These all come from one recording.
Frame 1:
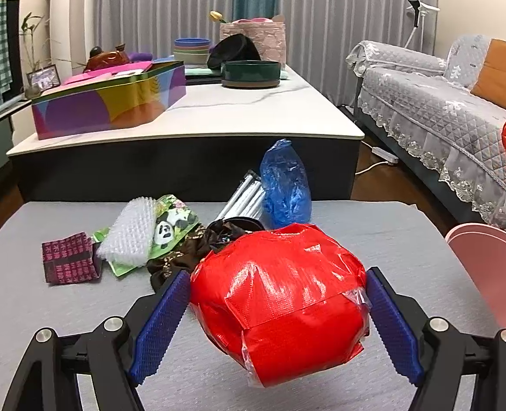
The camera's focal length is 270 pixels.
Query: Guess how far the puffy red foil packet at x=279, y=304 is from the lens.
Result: 98 millimeters
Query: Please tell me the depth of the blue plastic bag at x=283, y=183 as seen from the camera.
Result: 310 millimeters
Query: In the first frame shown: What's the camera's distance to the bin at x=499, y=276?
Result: 340 millimeters
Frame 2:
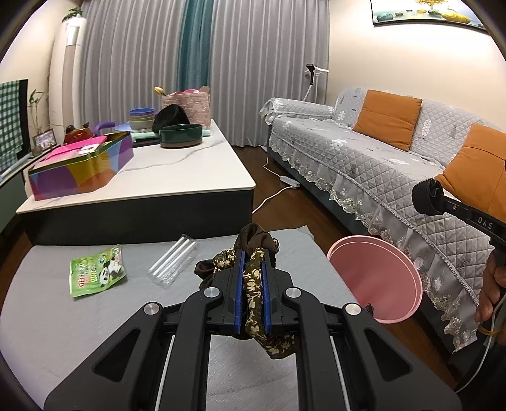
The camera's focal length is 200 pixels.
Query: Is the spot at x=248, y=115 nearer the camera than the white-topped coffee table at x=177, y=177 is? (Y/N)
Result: N
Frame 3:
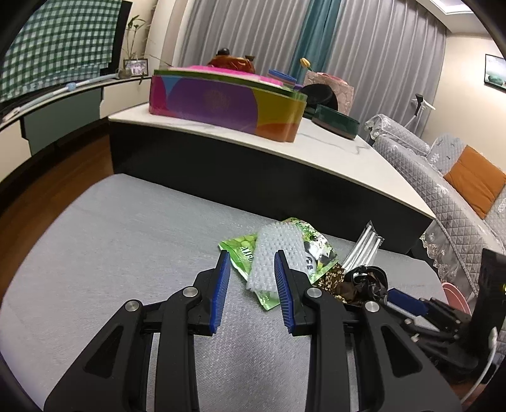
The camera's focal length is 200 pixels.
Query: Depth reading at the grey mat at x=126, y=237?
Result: 194 millimeters
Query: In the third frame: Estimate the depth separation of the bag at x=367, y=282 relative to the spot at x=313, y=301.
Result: 106 millimeters
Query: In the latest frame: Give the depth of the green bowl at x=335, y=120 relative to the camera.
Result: 462 millimeters
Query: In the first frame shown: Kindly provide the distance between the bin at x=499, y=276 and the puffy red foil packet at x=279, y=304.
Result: 532 millimeters
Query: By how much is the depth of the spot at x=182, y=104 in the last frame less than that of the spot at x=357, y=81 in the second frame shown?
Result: 1181 millimeters
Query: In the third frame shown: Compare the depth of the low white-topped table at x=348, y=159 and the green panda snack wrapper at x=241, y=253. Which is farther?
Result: the low white-topped table
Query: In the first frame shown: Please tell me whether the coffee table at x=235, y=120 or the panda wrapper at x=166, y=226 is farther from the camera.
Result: the coffee table
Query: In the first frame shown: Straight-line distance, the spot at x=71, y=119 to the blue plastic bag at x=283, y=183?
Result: 337 millimeters
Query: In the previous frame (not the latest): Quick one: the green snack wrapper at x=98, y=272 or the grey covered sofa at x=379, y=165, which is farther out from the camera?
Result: the grey covered sofa
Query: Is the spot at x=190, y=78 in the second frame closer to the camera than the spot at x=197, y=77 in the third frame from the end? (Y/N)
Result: N
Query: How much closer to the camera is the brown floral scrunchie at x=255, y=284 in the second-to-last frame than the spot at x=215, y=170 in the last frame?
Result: 165 millimeters
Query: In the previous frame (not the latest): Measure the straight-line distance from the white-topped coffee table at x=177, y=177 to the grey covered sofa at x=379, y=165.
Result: 670 millimeters
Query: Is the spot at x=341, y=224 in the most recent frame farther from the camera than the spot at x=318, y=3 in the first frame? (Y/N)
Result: N
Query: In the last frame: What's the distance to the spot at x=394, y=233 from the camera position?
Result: 264 millimeters
